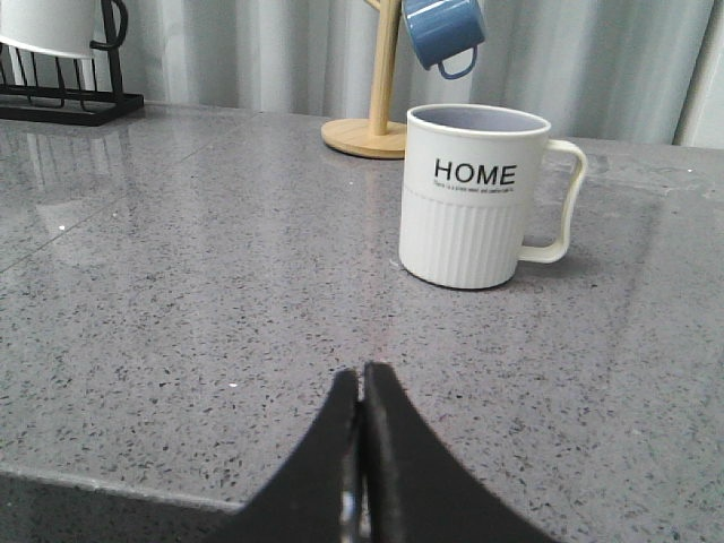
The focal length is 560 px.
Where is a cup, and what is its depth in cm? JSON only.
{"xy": [476, 197], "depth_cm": 30.7}
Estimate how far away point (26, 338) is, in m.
0.265
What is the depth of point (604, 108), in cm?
73.9
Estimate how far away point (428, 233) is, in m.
0.328
